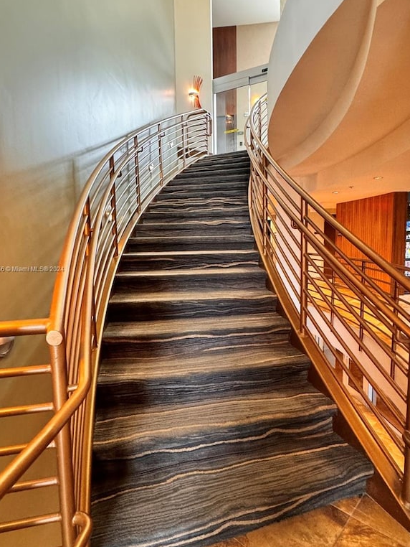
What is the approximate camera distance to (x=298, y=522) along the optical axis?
124 centimetres

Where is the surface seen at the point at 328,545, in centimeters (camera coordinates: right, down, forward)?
(46, 101, 114)

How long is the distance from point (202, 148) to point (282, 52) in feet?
13.7

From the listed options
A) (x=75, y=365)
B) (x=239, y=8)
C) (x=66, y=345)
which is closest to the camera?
(x=66, y=345)

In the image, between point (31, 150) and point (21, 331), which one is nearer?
point (21, 331)

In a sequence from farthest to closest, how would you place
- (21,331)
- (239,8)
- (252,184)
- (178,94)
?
(239,8), (178,94), (252,184), (21,331)

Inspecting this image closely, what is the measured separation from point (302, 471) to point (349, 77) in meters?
2.70

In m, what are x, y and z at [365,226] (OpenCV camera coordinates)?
(4.01, -1.18, 7.64)

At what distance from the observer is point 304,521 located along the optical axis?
1244mm

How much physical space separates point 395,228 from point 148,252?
632cm

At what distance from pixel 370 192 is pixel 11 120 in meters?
6.72

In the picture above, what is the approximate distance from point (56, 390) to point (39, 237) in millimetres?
1414

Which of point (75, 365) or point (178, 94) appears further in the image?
point (178, 94)

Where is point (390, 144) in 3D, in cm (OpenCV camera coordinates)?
(214, -149, 352)

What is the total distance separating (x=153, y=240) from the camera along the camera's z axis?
2760 mm

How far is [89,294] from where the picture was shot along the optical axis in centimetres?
133

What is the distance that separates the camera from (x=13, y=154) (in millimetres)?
1735

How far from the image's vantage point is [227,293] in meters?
2.24

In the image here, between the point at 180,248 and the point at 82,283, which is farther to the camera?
the point at 180,248

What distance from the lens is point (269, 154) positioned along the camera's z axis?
2.52 meters

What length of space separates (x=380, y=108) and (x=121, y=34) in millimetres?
2986

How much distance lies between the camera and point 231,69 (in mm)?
9493

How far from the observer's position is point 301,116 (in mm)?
3402
